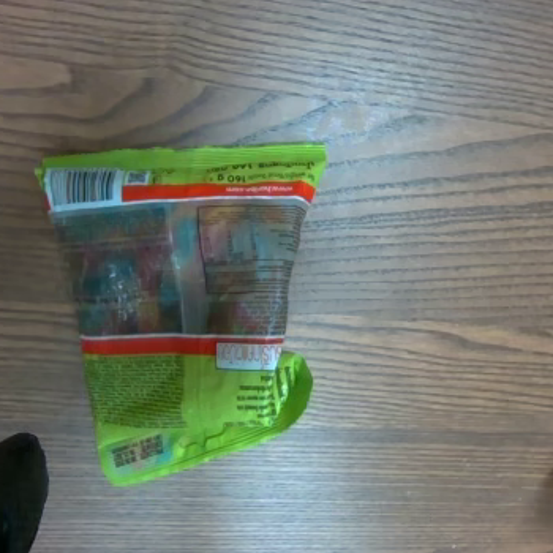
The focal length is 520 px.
Relative to my gripper, is the flat green pouch near (x=188, y=313) on the left or the right? Use a full sentence.
Compared with the jaws, the flat green pouch near (x=188, y=313) is off to the left.

In the approach direction, what's the distance between the fingertips and the flat green pouch near (x=188, y=313)? Use a full sentence.
Along where the gripper points, the separation between its tips and the flat green pouch near (x=188, y=313) is 14.6 cm.

